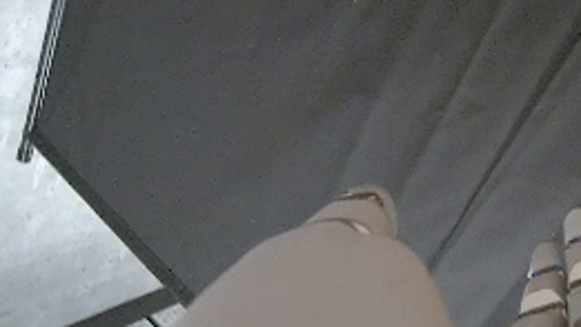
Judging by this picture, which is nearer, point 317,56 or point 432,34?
point 432,34

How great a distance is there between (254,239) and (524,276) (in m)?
0.389

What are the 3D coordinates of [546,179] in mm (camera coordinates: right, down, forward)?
(278, 13, 492)

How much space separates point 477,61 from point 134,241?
0.631m

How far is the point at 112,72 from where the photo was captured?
35.33 inches

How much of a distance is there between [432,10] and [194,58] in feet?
1.195

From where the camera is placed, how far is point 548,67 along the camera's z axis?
0.482m

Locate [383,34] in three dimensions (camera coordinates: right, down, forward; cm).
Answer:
(11.4, -14.1, 59.8)

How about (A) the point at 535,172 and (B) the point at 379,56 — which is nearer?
(A) the point at 535,172

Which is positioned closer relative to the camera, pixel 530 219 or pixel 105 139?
pixel 530 219

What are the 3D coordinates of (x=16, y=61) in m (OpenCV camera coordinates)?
(-0.465, -0.163, 1.130)

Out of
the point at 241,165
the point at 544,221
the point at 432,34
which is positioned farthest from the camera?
the point at 241,165

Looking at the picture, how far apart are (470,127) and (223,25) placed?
0.373 metres

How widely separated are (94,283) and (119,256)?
0.290 feet

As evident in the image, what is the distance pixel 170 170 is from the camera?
844mm

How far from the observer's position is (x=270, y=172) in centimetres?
72.5

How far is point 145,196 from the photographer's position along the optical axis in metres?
0.886

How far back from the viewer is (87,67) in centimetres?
93.0

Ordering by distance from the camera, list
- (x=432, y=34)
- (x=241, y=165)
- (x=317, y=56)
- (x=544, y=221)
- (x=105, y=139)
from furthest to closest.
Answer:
(x=105, y=139) → (x=241, y=165) → (x=317, y=56) → (x=432, y=34) → (x=544, y=221)

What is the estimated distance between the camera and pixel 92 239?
147.9 centimetres

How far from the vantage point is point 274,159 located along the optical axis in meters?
0.717

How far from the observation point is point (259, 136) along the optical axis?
73.1cm

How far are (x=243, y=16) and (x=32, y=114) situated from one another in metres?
0.490
